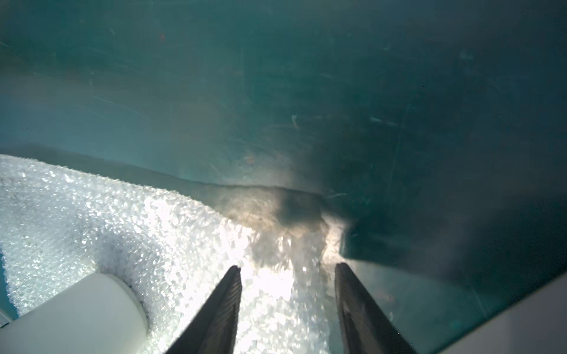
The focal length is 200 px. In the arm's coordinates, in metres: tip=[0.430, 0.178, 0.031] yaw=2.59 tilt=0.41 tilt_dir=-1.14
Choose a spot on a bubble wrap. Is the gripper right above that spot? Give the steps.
Bubble wrap: at (81, 224)
Spot straight below the gripper: (294, 261)
Error right in the image ≈ -0.208 m
Error up in the image ≈ -0.017 m (measured in the arm's xy plane; from this camera angle, the point appears above the landing spot)
Image right, in the arm's axes = (cos(yaw), sin(yaw)) = (cos(2.59), sin(2.59)) = (-0.852, 0.524)
Image up, in the arm's axes = (-sin(yaw), cos(yaw)) = (-0.524, -0.852)
Move = error right × image right + error up × image up = -0.208 × (-0.852, 0.524) + (-0.017) × (-0.524, -0.852) = (0.186, -0.095) m
Goal = tip + move = (0.430, 0.178) + (0.186, -0.095) = (0.616, 0.083) m
Distance to move = √(0.186² + (-0.095)²) = 0.209 m
Lined up (within 0.02 m)? 0.209 ≥ 0.02, so no
